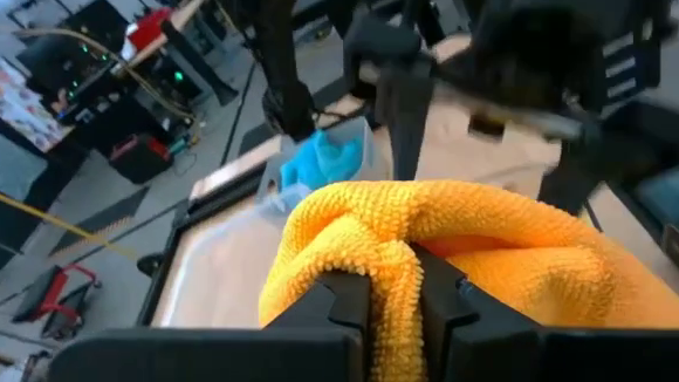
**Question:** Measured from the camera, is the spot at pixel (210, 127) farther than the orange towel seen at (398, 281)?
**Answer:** yes

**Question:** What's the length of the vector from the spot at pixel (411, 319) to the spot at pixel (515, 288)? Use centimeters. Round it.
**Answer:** That's roughly 3cm.

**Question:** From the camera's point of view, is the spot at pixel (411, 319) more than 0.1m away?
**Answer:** no

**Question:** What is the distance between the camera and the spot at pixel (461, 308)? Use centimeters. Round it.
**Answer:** Around 6cm.

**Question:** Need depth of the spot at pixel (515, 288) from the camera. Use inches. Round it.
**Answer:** I'd estimate 4in.

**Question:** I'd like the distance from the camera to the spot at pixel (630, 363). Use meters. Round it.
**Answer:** Close to 0.03m.

